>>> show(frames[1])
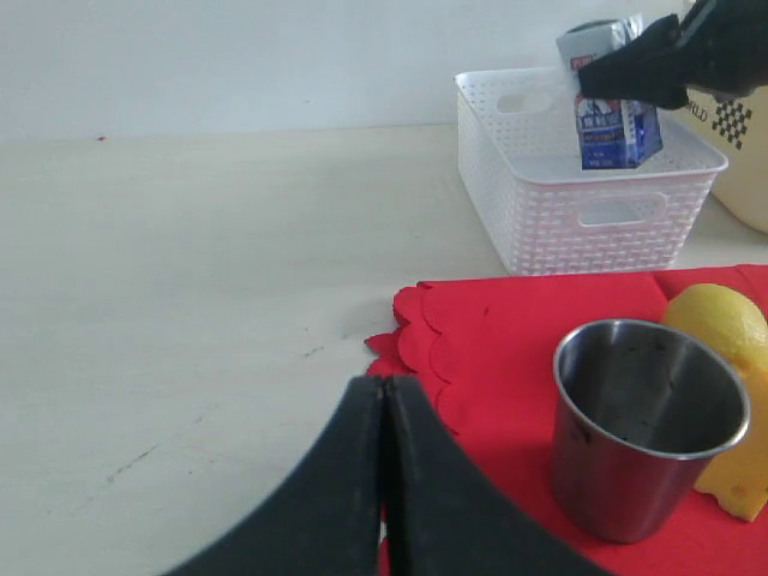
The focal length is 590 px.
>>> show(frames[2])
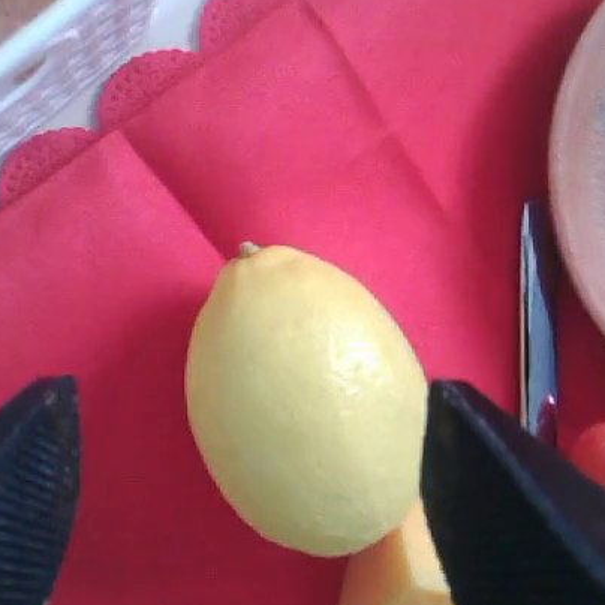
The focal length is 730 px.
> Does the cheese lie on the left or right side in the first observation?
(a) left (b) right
b
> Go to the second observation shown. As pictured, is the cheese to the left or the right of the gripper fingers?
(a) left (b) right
b
